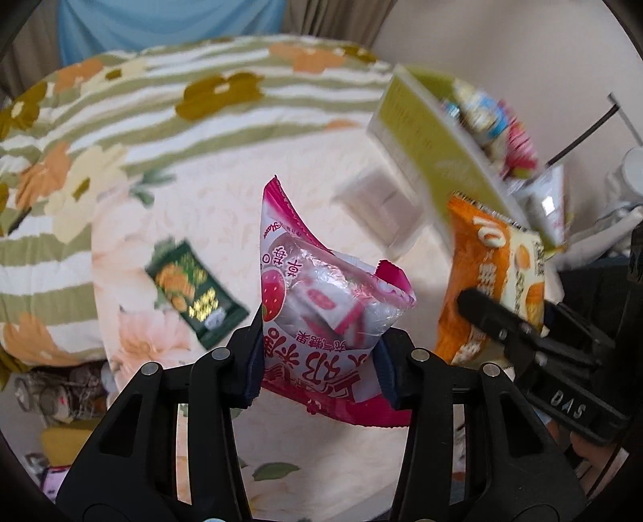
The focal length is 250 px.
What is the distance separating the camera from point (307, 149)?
0.33 metres

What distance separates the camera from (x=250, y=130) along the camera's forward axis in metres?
0.55

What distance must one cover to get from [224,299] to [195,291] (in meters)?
0.03

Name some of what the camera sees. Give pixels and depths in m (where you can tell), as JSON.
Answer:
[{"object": "cake packet", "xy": [494, 273]}, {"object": "green cracker packet", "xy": [193, 289], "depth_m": 0.210}, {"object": "round table", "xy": [201, 193], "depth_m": 0.260}, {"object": "pale translucent packet", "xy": [382, 201], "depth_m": 0.277}, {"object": "pink strawberry snack packet", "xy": [322, 297], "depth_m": 0.088}]

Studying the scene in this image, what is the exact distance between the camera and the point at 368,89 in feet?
2.63

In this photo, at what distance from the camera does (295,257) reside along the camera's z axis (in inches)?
3.70

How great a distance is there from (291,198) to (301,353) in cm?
22.2

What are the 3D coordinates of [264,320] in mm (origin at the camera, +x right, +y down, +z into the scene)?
(-22, 29, 91)

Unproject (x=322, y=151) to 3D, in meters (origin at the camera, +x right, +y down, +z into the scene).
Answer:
(0.002, -0.135, 0.336)

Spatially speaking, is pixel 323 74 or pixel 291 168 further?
pixel 323 74

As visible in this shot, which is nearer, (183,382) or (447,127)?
(183,382)

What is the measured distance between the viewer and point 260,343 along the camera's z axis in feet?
0.29

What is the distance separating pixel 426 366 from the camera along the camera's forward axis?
70mm

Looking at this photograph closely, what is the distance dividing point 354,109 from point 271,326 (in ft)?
2.66

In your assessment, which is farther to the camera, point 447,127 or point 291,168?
point 291,168

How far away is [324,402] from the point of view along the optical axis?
102 millimetres

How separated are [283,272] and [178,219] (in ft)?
0.69

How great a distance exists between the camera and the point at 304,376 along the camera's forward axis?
0.10 meters
